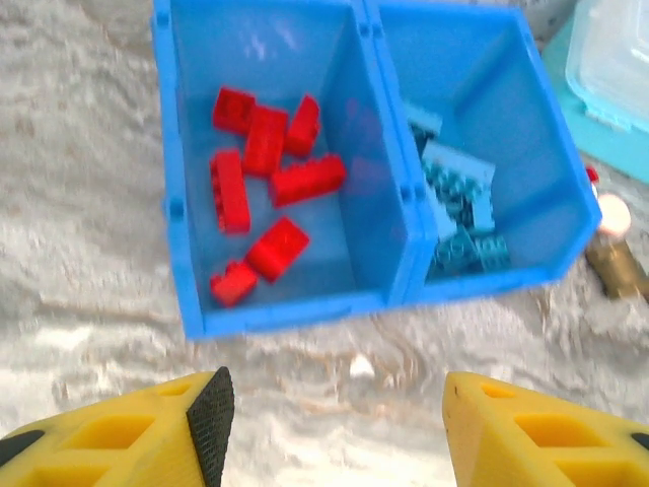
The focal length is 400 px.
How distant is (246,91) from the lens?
371 mm

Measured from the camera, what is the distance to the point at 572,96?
1.334ft

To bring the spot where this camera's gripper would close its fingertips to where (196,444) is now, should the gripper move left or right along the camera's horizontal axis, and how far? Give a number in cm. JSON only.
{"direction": "left", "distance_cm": 2.6}

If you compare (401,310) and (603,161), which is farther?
(603,161)

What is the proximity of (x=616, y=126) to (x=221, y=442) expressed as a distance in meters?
0.485

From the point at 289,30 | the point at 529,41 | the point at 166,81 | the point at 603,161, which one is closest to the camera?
the point at 166,81

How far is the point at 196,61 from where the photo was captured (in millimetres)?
325

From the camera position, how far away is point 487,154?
1.289 feet

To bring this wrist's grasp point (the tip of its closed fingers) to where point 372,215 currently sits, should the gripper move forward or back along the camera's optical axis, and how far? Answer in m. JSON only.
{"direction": "forward", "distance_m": 0.207}

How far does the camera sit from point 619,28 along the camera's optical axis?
367 mm

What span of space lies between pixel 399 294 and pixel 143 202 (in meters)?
0.221

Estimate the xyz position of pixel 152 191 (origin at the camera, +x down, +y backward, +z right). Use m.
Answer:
(-0.045, -0.334, -0.149)

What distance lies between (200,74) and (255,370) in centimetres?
25.2

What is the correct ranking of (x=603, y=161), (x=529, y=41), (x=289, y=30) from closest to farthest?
(x=289, y=30) < (x=529, y=41) < (x=603, y=161)

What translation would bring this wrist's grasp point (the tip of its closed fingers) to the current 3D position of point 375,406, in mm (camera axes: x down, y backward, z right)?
(97, -231, 36)

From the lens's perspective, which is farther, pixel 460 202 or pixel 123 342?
pixel 460 202

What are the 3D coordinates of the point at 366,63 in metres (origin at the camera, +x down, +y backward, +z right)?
(-0.131, -0.287, 0.027)

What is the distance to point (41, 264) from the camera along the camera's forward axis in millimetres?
297

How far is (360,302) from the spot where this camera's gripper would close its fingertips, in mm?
197

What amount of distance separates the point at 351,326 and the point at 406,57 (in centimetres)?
25.0

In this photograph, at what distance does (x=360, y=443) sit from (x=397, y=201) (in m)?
0.193

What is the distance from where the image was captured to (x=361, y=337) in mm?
338

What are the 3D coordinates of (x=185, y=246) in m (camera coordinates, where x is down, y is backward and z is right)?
(0.001, -0.216, -0.078)

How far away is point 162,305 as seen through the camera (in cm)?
30.9

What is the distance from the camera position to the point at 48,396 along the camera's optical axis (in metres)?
0.272

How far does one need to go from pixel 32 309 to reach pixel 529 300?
1.400ft

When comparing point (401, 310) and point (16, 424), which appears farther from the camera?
point (401, 310)
